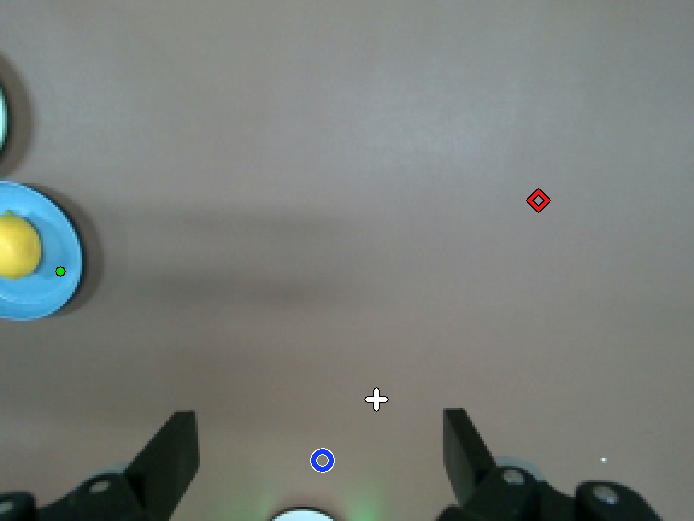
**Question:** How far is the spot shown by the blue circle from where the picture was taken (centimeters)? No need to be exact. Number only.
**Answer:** 67

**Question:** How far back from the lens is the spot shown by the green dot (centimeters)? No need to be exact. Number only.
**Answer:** 60

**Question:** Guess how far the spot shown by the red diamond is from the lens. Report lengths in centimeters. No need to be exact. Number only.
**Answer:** 57

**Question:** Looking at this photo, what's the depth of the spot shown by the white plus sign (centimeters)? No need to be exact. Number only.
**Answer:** 64

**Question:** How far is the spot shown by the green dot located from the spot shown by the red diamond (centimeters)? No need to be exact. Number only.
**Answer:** 68

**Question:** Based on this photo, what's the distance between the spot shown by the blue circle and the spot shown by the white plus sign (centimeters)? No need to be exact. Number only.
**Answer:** 14

